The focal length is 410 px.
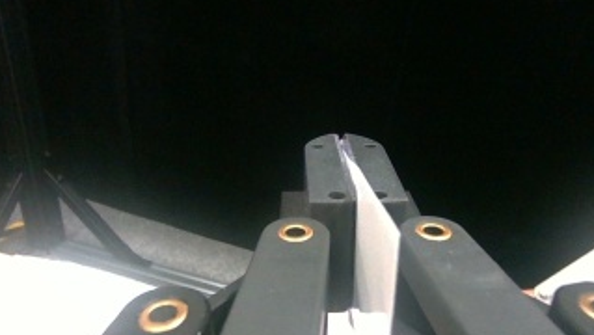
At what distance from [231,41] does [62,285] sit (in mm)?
756

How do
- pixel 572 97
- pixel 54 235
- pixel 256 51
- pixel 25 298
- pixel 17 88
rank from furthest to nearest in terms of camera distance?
pixel 54 235
pixel 17 88
pixel 256 51
pixel 572 97
pixel 25 298

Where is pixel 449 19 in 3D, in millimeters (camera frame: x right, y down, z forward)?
(314, -304, 824)

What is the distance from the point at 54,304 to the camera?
14.27 inches

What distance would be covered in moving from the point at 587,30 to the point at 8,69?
1.456 m

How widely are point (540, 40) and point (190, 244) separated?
125.4 centimetres

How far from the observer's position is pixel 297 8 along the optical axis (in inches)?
36.51

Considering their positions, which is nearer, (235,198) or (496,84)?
(496,84)

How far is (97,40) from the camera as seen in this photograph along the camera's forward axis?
1.152 m

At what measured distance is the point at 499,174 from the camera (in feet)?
2.890

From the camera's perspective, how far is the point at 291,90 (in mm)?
997

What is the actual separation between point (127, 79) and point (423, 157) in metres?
0.834

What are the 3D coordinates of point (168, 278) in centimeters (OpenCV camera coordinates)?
(-44.6, 38.7, 141.5)

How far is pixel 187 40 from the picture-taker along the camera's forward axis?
1054mm

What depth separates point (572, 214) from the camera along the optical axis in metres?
0.846

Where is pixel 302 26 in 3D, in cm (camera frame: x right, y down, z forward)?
(1.4, -32.2, 93.8)

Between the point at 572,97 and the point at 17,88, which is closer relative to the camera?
the point at 572,97

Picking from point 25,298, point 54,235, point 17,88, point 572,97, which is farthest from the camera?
point 54,235

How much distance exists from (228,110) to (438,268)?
41.35 inches

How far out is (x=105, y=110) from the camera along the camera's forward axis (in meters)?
1.234

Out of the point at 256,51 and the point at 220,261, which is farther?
the point at 220,261

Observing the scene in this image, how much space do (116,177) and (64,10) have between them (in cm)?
50.0

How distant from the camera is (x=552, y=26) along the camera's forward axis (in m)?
0.763
